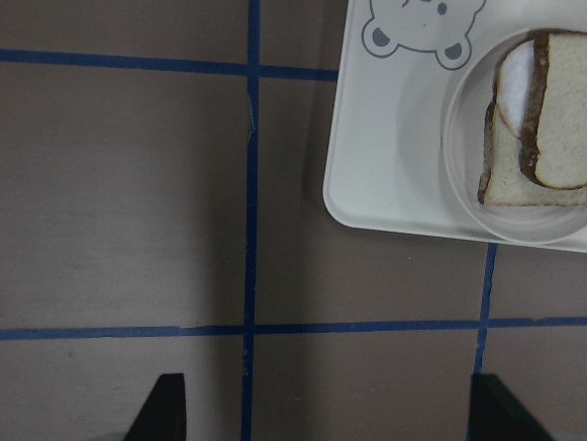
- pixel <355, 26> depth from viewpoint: 0.41 m
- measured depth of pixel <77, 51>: 0.38 m
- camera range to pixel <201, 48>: 0.39 m
